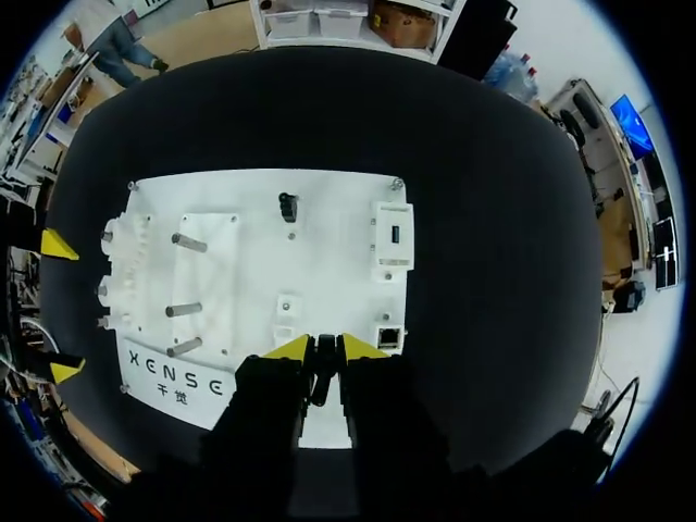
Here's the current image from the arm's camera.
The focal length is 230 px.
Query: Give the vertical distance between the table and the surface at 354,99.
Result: It's 0 millimetres up.
